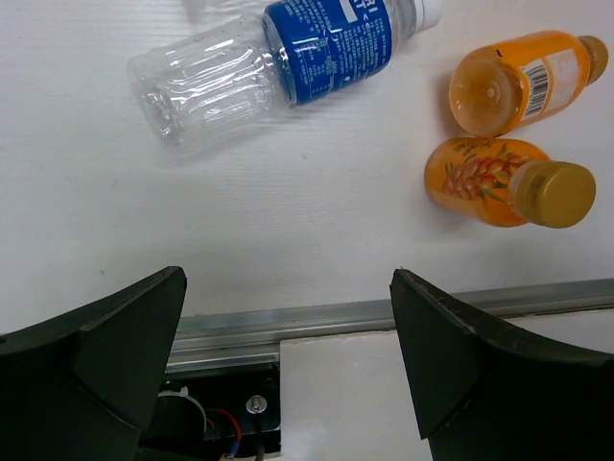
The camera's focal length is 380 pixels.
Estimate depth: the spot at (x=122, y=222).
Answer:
About 28.7 cm
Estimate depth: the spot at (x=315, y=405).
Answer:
About 35.1 cm
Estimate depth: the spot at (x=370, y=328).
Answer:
About 35.1 cm
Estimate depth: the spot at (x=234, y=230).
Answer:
About 30.4 cm
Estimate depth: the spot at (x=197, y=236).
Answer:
About 30.0 cm
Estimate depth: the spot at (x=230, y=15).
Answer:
About 26.1 cm
